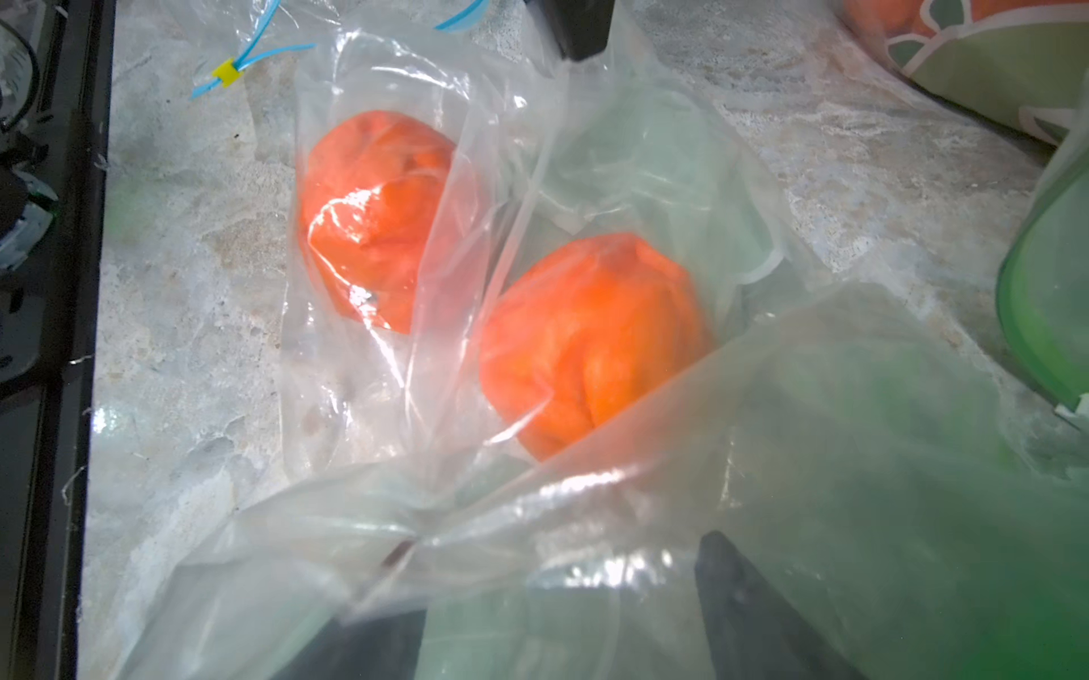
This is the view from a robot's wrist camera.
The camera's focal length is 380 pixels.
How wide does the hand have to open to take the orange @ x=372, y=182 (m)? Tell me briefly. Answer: That'd be about 0.060 m.
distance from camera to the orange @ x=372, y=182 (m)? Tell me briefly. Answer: Estimated at 0.155 m.
